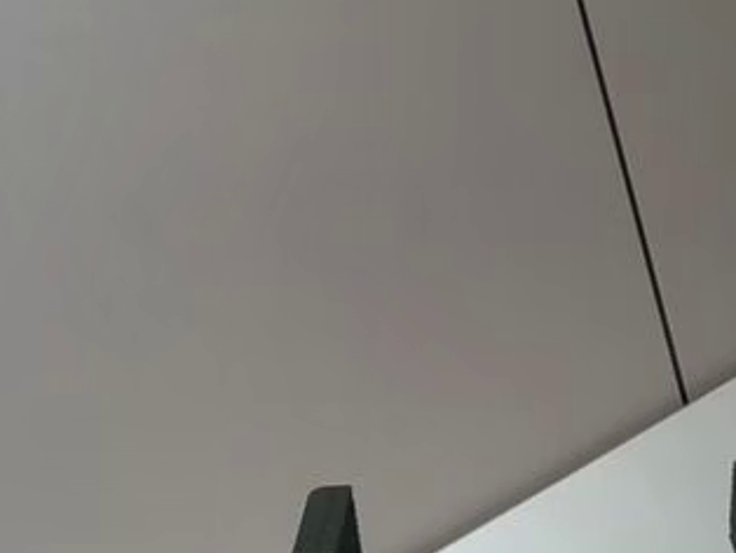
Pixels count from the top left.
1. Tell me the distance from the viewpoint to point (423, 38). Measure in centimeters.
49.3 cm.
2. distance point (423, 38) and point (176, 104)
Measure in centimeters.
13.3 cm.
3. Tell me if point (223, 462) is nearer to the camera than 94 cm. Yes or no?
Yes.
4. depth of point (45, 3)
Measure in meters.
0.434 m.
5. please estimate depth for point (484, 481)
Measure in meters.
0.569 m.
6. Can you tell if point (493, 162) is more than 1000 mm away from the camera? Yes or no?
No.
